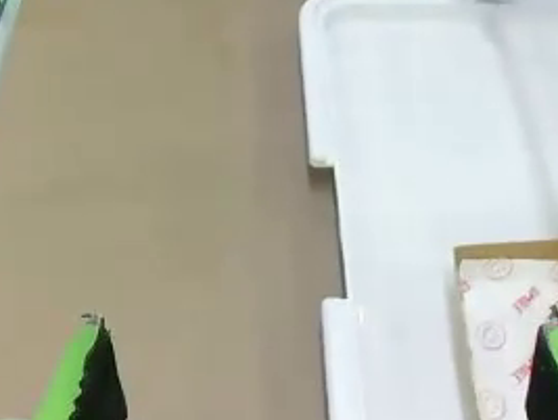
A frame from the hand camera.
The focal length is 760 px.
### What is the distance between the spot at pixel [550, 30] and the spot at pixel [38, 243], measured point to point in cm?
approx. 42.7 cm

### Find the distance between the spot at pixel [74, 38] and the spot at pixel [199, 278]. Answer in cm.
approx. 24.8 cm

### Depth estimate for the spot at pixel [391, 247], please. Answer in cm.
approx. 46.5 cm

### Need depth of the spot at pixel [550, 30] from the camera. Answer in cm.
approx. 57.9 cm

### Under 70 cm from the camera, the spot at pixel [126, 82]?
yes

